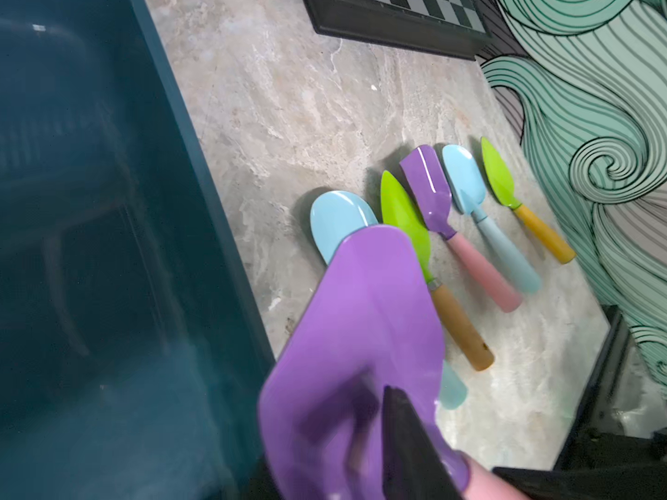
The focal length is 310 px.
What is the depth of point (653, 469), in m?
0.135
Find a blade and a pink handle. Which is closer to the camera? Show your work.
Blade: at (496, 168), depth ≈ 46.4 cm
Pink handle: at (484, 272), depth ≈ 34.5 cm
Depths: 34.5 < 46.4
Answer: pink handle
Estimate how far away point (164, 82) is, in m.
0.157
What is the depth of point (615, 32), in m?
0.490
